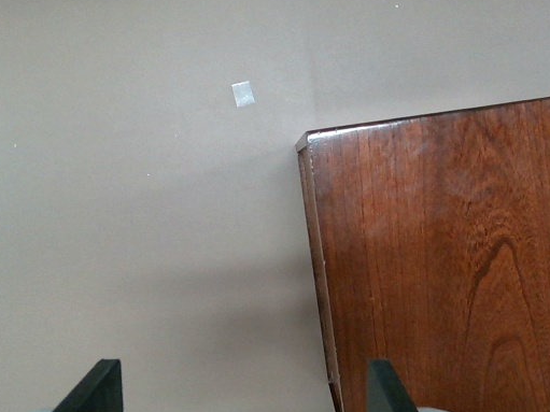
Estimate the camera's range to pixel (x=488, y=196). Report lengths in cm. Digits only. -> 35.8
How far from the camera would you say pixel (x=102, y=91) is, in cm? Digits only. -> 54.8
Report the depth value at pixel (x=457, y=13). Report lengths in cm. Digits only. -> 54.5
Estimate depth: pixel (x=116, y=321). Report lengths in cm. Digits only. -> 57.5
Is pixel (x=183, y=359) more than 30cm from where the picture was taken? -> Yes.
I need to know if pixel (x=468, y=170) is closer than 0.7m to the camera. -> Yes.
